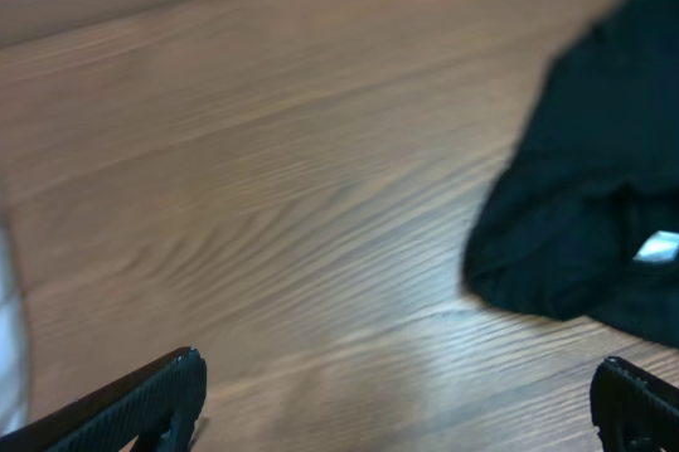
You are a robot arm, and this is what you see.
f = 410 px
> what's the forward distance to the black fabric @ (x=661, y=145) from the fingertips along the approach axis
roughly 0.276 metres
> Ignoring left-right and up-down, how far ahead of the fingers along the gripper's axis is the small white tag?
roughly 0.205 metres
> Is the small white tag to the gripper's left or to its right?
right
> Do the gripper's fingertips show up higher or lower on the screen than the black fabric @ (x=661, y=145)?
lower
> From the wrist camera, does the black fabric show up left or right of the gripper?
right
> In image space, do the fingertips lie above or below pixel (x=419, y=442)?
above
